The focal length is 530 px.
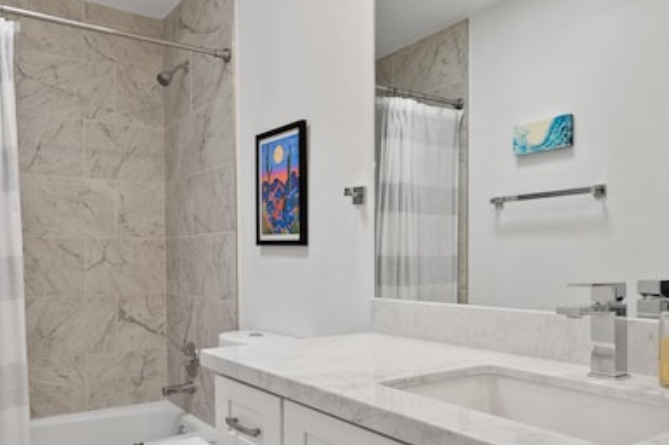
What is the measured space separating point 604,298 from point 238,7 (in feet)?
6.48

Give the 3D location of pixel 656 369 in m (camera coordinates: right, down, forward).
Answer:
(0.59, 0.28, 1.05)

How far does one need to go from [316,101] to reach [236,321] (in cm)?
103

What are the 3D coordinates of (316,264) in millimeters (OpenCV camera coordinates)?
(-71, 152, 1900)

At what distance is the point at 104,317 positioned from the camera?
2743 mm

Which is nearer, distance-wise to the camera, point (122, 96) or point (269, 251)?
point (269, 251)

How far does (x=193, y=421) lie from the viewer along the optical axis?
2.44 metres

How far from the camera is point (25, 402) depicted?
191 cm

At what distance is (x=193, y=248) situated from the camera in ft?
8.90

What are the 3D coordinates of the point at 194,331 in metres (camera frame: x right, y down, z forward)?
(-0.73, 0.57, 2.67)

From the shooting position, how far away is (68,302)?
2625 millimetres

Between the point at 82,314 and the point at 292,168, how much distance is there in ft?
4.96

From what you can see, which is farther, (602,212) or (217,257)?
(217,257)

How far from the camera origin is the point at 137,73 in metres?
2.98

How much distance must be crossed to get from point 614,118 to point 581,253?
0.28m

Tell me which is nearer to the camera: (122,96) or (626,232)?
(626,232)

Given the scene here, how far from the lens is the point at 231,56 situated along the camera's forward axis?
8.01ft

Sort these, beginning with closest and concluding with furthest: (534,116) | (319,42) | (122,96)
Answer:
(534,116) → (319,42) → (122,96)

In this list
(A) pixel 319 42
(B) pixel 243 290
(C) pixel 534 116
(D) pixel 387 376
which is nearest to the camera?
(D) pixel 387 376

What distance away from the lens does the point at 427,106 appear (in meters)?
1.56

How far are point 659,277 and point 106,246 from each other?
2528mm

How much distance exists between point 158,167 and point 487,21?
6.96 feet

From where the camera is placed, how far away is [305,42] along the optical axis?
6.50 feet
